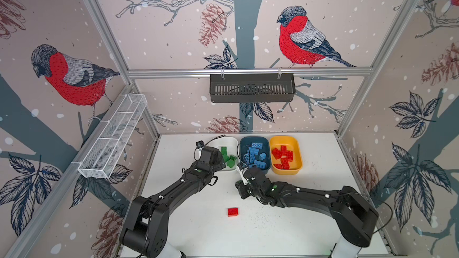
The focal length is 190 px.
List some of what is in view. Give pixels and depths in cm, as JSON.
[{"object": "red lego", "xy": [232, 212], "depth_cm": 89.3}, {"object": "blue lego upper pile", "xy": [260, 145], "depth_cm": 115.0}]
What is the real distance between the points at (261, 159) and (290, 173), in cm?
17.7
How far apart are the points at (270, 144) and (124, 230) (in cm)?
81.6
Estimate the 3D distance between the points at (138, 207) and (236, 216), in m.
0.511
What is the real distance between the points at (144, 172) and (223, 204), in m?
0.530
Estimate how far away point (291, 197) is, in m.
0.590
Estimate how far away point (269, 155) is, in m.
1.046
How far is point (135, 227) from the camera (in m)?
0.454
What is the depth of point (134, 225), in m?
0.456
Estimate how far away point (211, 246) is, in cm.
82.8
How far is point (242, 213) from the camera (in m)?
0.895
